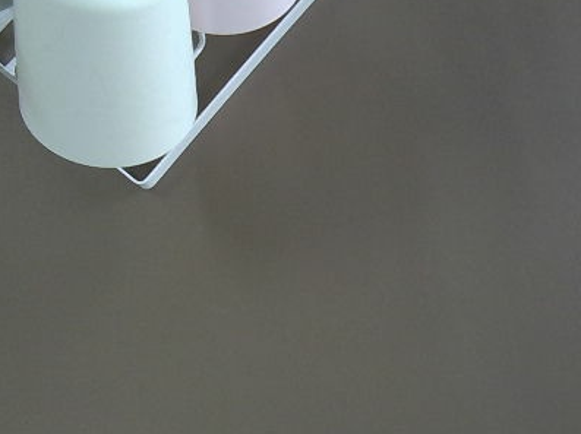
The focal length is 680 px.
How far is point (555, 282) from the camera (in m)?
0.33
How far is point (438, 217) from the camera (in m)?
0.34
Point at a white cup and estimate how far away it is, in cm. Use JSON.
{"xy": [106, 73], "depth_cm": 22.7}
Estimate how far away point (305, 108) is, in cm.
34.4
